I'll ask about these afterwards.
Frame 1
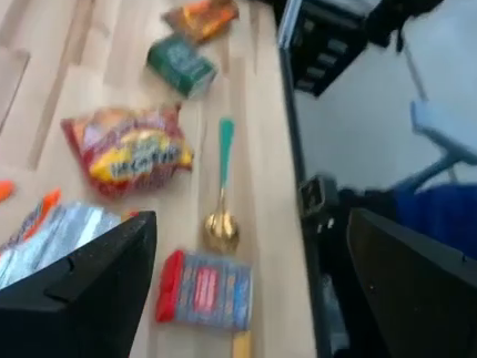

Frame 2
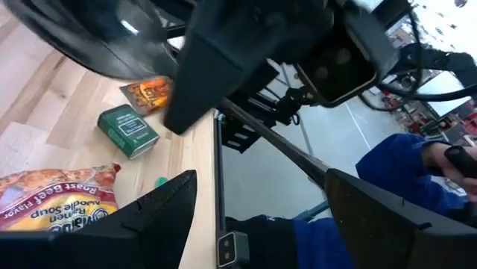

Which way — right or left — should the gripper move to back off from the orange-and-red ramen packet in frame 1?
Right.
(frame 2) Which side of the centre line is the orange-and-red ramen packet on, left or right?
Left.
